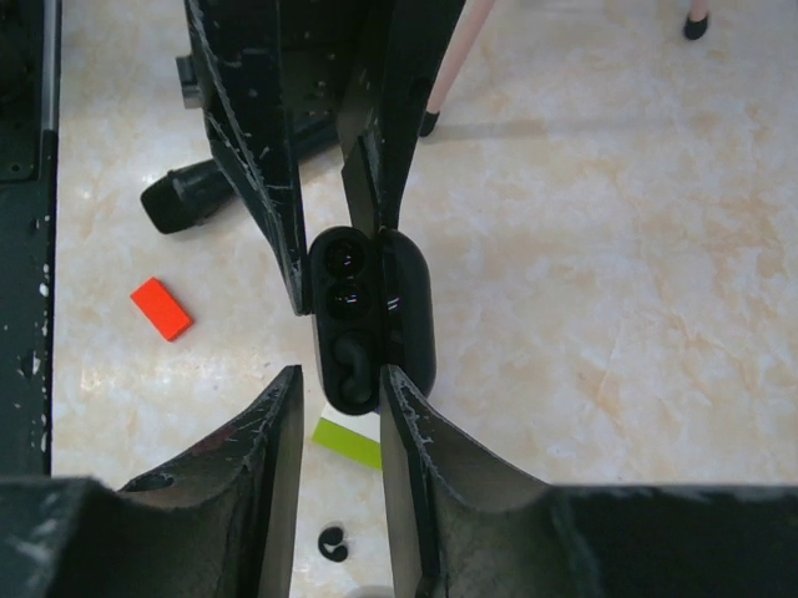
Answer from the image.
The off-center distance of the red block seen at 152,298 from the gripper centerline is 0.163 m to the left.
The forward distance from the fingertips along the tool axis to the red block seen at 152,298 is 0.208 m.
